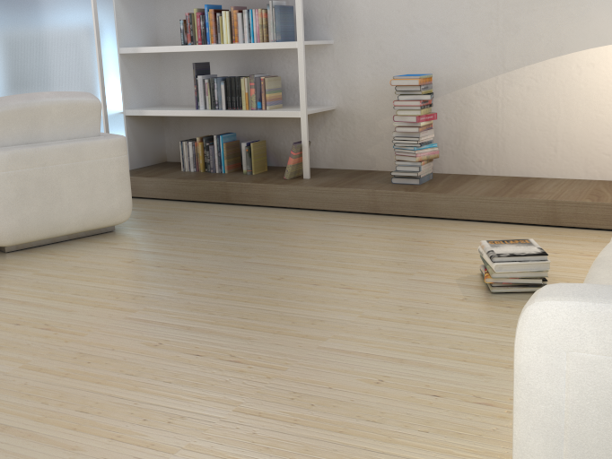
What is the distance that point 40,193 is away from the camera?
4462 mm

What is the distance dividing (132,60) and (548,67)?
3128 mm

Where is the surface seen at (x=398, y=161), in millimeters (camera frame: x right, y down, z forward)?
(609, -444, 5184)

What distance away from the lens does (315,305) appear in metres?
3.36

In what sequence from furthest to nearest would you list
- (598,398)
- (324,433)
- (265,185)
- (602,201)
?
1. (265,185)
2. (602,201)
3. (324,433)
4. (598,398)

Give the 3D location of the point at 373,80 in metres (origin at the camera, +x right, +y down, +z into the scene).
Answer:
(0.48, -1.06, 5.60)

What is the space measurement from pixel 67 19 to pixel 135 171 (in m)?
1.21

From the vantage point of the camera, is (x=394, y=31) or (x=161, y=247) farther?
(x=394, y=31)

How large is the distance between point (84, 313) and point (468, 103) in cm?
303

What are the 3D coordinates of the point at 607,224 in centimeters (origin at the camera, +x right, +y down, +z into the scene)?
(168, -3, 436)

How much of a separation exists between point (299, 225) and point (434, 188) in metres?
0.89

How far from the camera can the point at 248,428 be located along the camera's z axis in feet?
7.58

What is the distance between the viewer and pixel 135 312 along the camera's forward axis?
339 cm

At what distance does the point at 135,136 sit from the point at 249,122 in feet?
2.98

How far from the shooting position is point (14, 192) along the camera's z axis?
4.36 m

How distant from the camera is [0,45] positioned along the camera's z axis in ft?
20.7

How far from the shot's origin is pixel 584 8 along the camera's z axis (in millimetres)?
4824

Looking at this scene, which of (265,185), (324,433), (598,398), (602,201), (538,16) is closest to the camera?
(598,398)

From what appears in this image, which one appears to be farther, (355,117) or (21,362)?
(355,117)

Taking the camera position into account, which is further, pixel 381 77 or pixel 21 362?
pixel 381 77

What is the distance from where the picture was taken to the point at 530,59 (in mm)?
5047

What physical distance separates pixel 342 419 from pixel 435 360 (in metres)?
0.52

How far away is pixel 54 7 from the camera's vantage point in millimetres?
5970
